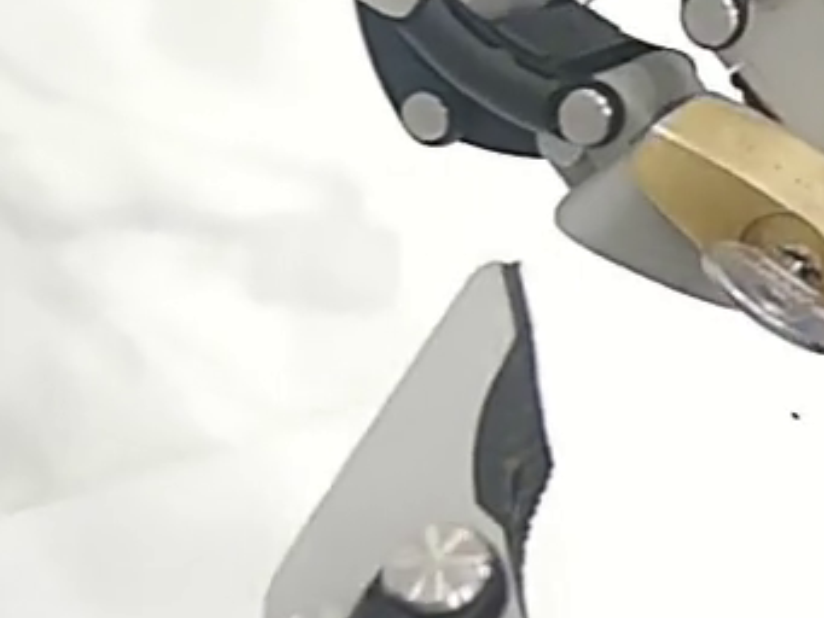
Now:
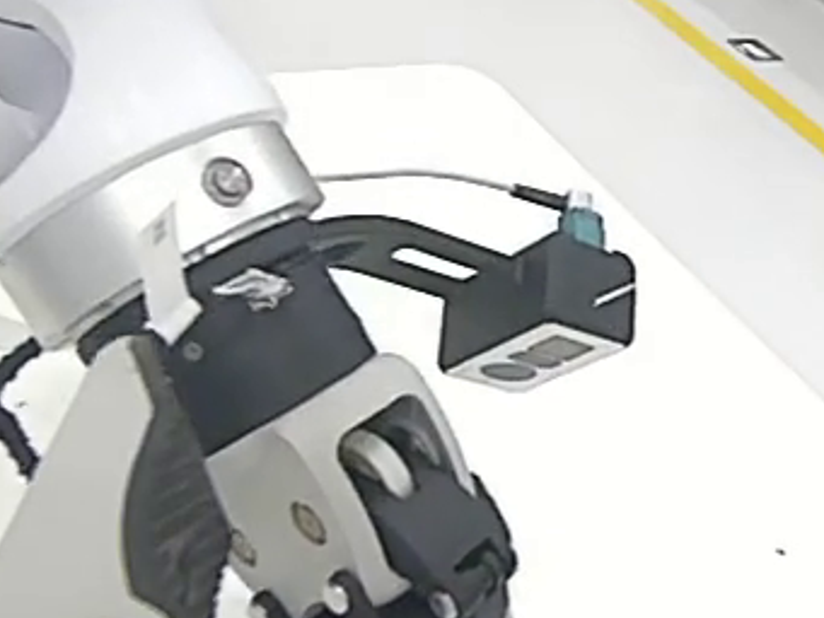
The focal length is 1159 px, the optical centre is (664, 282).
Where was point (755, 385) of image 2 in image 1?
hidden
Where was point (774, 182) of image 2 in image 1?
out of view
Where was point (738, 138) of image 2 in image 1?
out of view
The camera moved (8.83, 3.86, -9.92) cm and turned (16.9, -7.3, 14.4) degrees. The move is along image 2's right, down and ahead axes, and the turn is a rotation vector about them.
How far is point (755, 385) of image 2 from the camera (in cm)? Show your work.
Match in image 1: hidden, so can't triangulate
Depth ≈ 57.8 cm
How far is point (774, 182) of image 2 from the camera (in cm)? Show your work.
Match in image 1: out of view, so can't triangulate
Depth ≈ 253.6 cm
